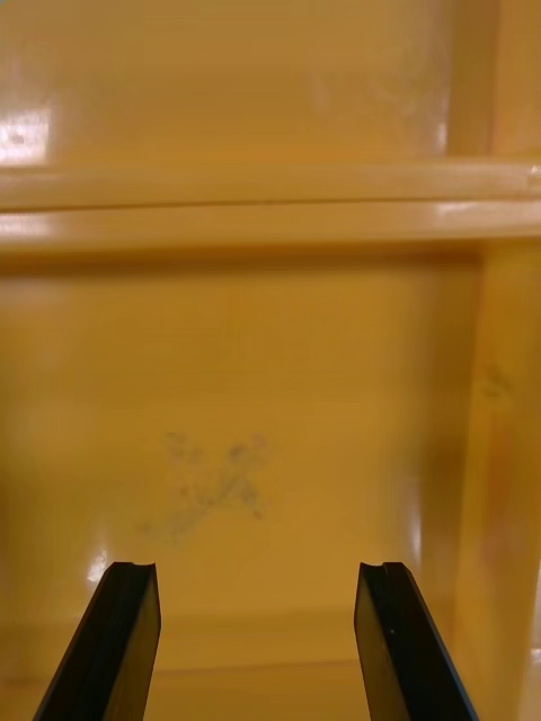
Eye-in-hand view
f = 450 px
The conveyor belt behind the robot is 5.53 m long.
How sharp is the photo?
The photo is somewhat soft and blurry.
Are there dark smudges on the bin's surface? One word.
Yes
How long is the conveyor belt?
5.53 m
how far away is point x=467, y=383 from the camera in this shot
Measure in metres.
0.256
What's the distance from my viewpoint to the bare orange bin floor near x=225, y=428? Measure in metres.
0.256
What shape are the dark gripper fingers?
long and tapered, with flat tips
